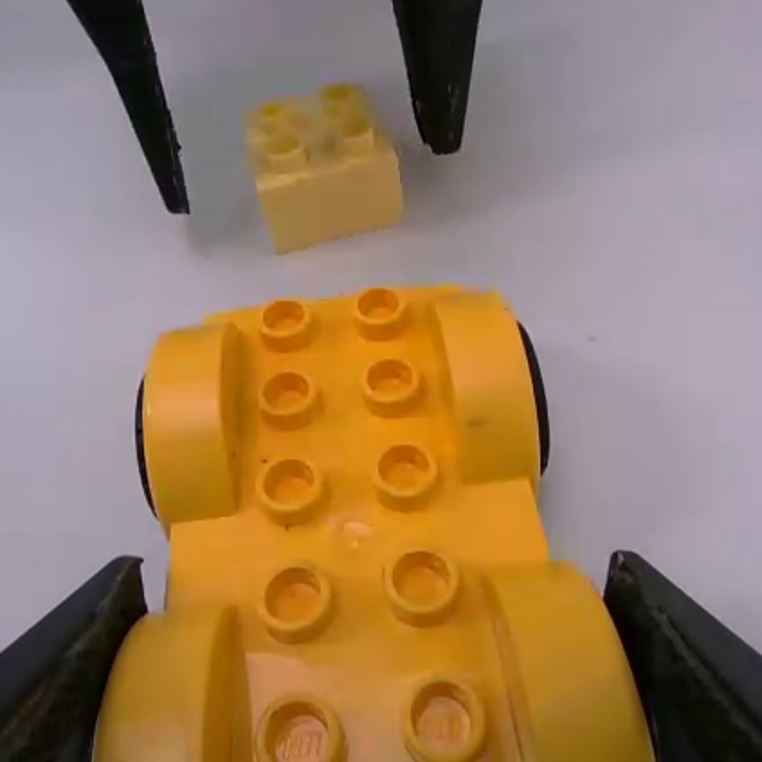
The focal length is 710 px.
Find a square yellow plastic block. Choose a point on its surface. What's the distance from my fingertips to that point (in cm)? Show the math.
Where the fingertips would meet: pixel (382, 597), depth ~ 9.5 cm
Square yellow plastic block: pixel (325, 163), depth ~ 15.9 cm
Forward = object depth - fingertip depth = 15.9 - 9.5 = 6.4 cm
Right of the fingertips ~ -1.2 cm
Down from the fingertips ~ -7.4 cm
Straight-line distance = sqrt(forward**2 + right**2 + down**2) = sqrt(6.4**2 + (-1.2)**2 + (-7.4)**2) = 9.9 cm
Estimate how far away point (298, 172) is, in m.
0.16
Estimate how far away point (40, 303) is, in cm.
17.1
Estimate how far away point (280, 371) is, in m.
0.11
